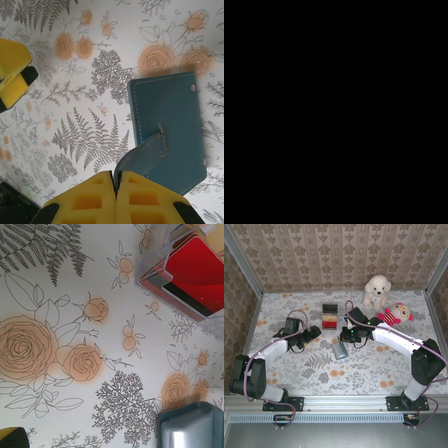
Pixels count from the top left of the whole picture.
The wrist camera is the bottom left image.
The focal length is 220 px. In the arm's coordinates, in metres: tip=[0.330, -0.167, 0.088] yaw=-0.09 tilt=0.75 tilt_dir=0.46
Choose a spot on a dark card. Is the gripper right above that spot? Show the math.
Dark card: at (189, 298)
Going straight down, the gripper lands at: (67, 399)
Gap right in the image ≈ 0.105 m
Gap up in the image ≈ 0.077 m
Image right, in the arm's axes = (cos(yaw), sin(yaw)) = (cos(-0.09), sin(-0.09)) = (0.996, -0.090)
Image up, in the arm's axes = (-sin(yaw), cos(yaw)) = (0.090, 0.996)
Move = gap right × image right + gap up × image up = 0.105 × (0.996, -0.090) + 0.077 × (0.090, 0.996) = (0.112, 0.067) m
Goal = tip + move = (0.330, -0.167) + (0.112, 0.067) = (0.442, -0.100) m
Length of the move = √(0.112² + 0.067²) = 0.131 m
Lined up (within 0.02 m)? 0.131 ≥ 0.02, so no
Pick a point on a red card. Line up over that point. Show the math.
Red card: at (203, 275)
Going straight down, the gripper lands at: (67, 399)
Gap right in the image ≈ 0.096 m
Gap up in the image ≈ 0.090 m
Image right, in the arm's axes = (cos(yaw), sin(yaw)) = (cos(-0.09), sin(-0.09)) = (0.996, -0.090)
Image up, in the arm's axes = (-sin(yaw), cos(yaw)) = (0.090, 0.996)
Move = gap right × image right + gap up × image up = 0.096 × (0.996, -0.090) + 0.090 × (0.090, 0.996) = (0.104, 0.081) m
Goal = tip + move = (0.330, -0.167) + (0.104, 0.081) = (0.434, -0.086) m
Length of the move = √(0.104² + 0.081²) = 0.132 m
Lined up before the move (within 0.02 m)? 0.132 ≥ 0.02, so no
